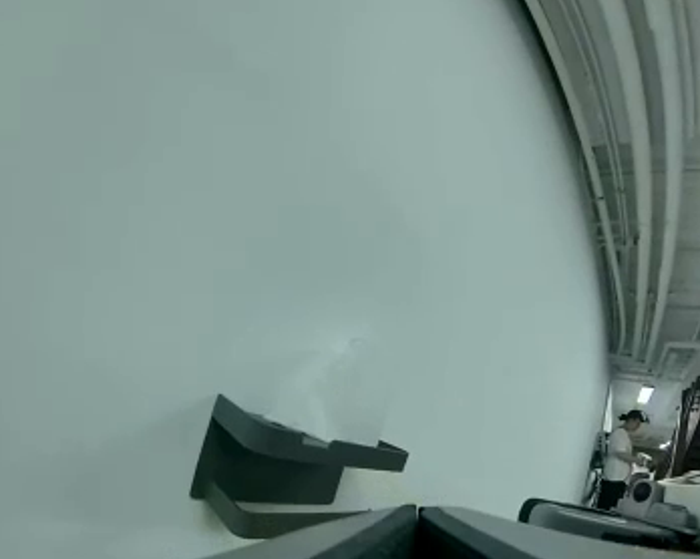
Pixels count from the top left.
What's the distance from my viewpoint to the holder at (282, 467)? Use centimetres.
The camera is 27 centimetres from the holder at (282, 467).
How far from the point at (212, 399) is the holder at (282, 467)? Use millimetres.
Straight line: 101 millimetres.
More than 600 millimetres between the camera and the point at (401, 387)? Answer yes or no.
no
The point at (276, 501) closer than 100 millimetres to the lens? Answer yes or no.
no
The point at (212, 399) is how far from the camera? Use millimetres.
I'd estimate 246 millimetres.
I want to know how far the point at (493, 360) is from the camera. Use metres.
Roughly 0.60 metres.
